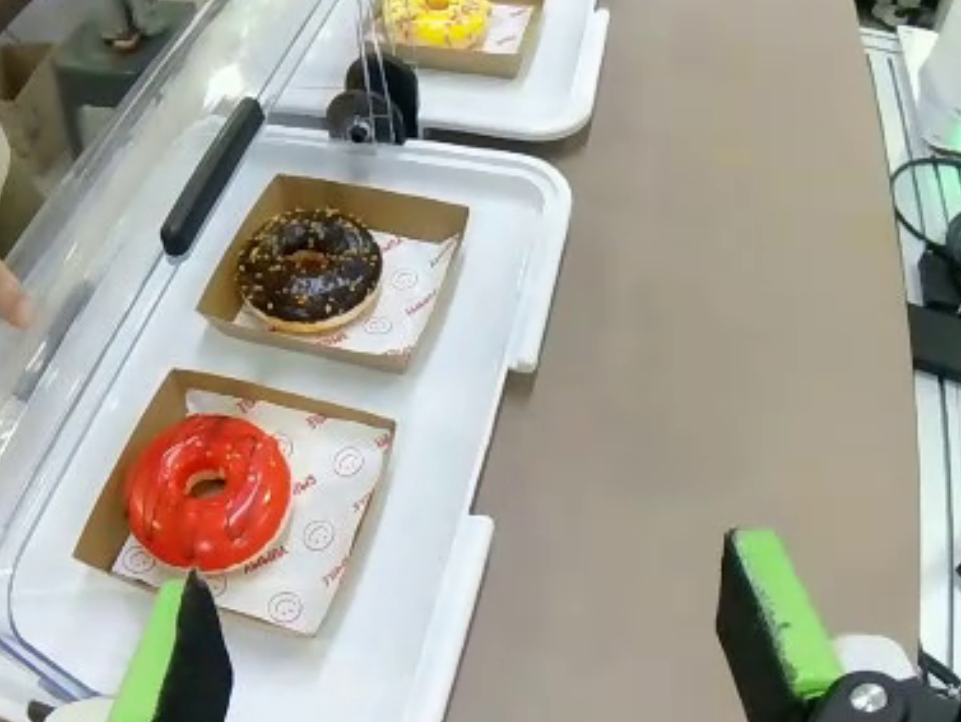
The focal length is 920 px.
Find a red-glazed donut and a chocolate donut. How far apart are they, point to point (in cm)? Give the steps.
Red-glazed donut: pixel (220, 531), depth ≈ 45.9 cm
Chocolate donut: pixel (312, 266), depth ≈ 57.7 cm
Difference in the image plane ≈ 14.5 cm
Depth difference = 57.7 - 45.9 = 11.8 cm
Distance = √(difference in the image plane² + depth difference²) = √(14.5² + 11.8²) = 18.7 cm
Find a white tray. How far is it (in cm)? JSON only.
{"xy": [340, 710], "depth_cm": 42.6}
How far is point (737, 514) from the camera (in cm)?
48.1
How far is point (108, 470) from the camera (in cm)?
52.6
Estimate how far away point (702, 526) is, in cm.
47.9
